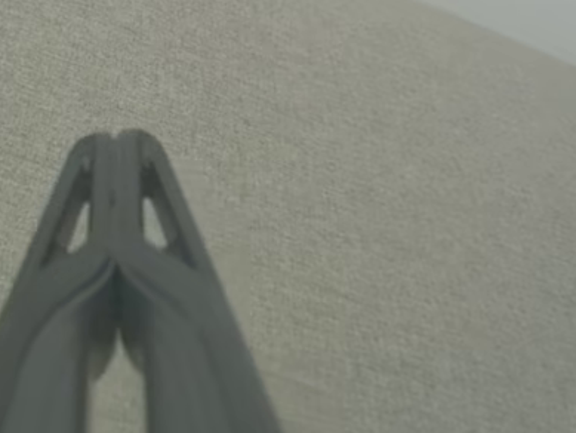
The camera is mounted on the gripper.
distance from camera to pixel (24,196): 22.0 cm
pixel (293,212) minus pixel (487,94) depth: -14.3 cm
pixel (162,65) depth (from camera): 29.3 cm
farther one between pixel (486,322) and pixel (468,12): pixel (468,12)
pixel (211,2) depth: 35.0 cm
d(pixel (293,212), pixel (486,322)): 7.9 cm
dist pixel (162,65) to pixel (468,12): 49.6 cm
